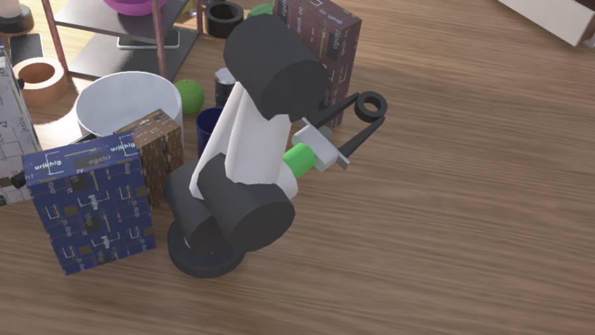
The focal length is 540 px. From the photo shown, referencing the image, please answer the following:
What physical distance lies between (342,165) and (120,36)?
1.971ft

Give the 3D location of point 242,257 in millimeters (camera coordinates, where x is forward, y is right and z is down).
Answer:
(948, -98, 159)

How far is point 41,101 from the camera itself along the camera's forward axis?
1.172 meters

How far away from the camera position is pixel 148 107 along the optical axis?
1.174 meters

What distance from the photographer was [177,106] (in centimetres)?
110.8

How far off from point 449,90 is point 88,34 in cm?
92.7

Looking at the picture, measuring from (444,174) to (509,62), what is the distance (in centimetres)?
50.1

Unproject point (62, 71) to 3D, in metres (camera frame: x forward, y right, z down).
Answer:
(1.192, -0.521, -0.213)

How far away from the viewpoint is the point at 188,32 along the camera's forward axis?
1.395m

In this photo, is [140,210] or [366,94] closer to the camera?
[140,210]

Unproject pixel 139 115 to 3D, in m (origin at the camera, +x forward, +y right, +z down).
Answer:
(1.182, -0.349, -0.115)

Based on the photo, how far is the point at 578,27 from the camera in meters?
1.477

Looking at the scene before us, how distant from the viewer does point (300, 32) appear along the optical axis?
1.089m

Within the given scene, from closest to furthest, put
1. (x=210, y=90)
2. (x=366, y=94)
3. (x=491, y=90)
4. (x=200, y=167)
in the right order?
(x=200, y=167), (x=366, y=94), (x=210, y=90), (x=491, y=90)

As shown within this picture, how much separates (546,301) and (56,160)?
851mm

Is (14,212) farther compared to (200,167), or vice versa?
(14,212)

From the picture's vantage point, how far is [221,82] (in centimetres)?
108.5

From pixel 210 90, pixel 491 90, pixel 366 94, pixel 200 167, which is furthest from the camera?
pixel 491 90

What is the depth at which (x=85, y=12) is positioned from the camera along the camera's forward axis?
1184mm

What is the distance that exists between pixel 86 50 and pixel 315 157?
0.758 m

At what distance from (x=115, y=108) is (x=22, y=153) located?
26.3 cm

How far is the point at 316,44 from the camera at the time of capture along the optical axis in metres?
1.072
